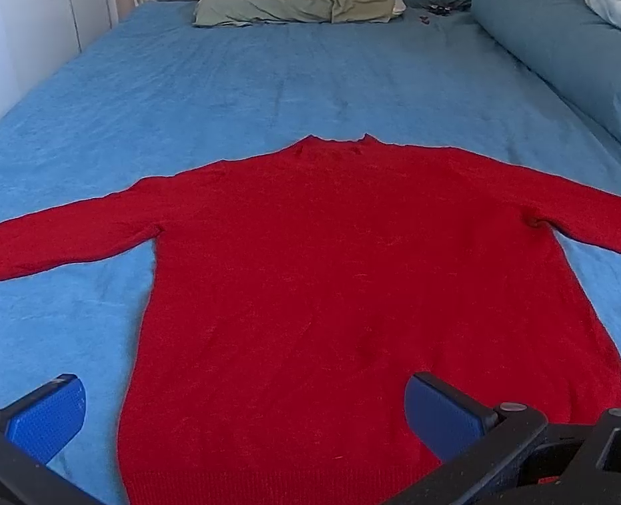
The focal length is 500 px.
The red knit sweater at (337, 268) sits 0.506 m from the camera.
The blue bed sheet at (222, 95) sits 0.910 m from the camera.
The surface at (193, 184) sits 0.636 m from the camera.
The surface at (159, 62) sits 1.095 m from the camera.
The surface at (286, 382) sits 0.394 m from the camera.
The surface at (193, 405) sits 0.371 m from the camera.
